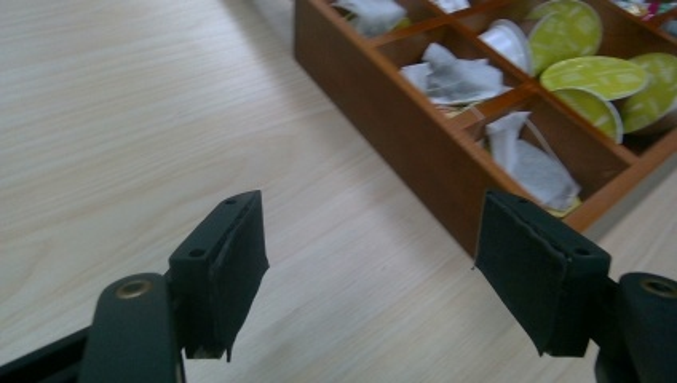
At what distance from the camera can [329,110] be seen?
0.220 metres

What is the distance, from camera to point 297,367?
14.0 cm

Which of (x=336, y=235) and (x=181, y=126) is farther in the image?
(x=181, y=126)

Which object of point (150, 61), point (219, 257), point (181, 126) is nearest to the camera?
point (219, 257)

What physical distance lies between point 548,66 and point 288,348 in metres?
0.242

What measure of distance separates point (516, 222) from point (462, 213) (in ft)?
0.289

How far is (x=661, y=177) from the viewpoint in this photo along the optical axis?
227 mm

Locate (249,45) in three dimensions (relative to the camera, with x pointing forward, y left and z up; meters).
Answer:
(0.246, 0.063, 0.104)

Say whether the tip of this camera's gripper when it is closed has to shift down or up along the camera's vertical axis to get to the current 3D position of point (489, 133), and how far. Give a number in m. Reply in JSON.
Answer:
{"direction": "up", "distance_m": 0.035}

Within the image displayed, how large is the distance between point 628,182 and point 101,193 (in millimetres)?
242

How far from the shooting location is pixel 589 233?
19.5 cm

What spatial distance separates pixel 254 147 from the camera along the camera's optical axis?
19.7 cm

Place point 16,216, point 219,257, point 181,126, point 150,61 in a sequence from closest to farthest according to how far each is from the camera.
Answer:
1. point 219,257
2. point 16,216
3. point 181,126
4. point 150,61

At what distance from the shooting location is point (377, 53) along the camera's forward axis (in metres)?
0.172

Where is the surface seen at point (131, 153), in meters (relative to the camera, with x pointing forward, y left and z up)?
(0.184, 0.111, 0.020)

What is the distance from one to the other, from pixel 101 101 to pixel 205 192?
0.091 meters

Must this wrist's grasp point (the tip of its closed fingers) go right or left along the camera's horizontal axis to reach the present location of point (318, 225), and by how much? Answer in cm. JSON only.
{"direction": "left", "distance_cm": 2.0}

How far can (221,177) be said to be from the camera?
0.183 metres

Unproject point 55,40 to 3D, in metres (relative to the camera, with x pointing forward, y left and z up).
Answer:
(0.223, 0.184, 0.098)

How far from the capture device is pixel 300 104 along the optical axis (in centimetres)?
22.0

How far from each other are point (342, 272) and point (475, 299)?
65mm

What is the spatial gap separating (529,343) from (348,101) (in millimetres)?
156

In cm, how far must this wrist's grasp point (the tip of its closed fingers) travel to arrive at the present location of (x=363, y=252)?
6.2

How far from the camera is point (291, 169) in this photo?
192mm

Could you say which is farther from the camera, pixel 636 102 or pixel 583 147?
pixel 636 102

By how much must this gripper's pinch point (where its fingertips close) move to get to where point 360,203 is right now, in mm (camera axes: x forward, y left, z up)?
(72, -2, 1)

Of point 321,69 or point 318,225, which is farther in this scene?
point 321,69
